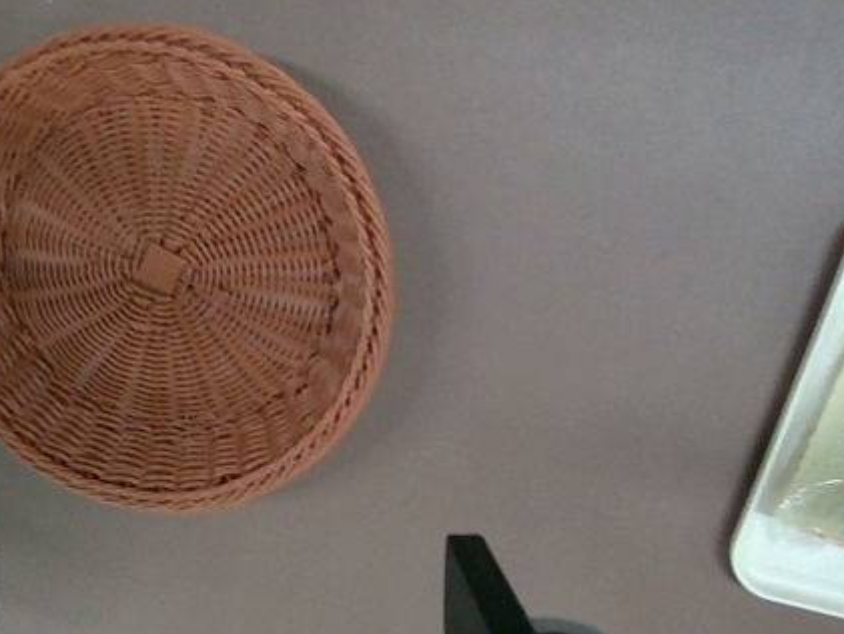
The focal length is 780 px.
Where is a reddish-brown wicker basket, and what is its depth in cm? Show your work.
Pixel: (153, 251)
Endpoints: (153, 25), (153, 506)
Apparent size = 506 - 25 = 481 px
Actual size: about 29.0 cm
Depth = focal length * actual size / apparent size = 780 * 29.0 / 481 = 47.0 cm
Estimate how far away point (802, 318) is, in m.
0.471
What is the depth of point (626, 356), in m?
0.489
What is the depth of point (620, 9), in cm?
44.4
